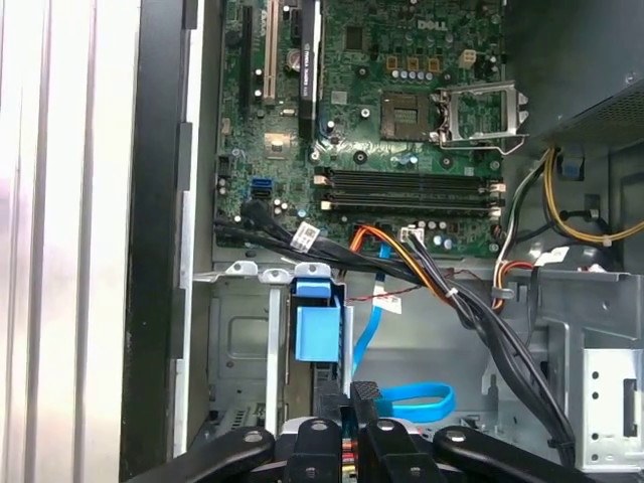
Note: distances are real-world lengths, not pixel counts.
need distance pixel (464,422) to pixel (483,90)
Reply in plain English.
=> Looks like 286 mm.
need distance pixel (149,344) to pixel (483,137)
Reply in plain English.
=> Looks like 292 mm.
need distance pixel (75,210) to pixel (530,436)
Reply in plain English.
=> Looks like 414 mm.
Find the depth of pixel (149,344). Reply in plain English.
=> Maybe 173 mm.
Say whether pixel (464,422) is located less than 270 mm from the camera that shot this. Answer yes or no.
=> no
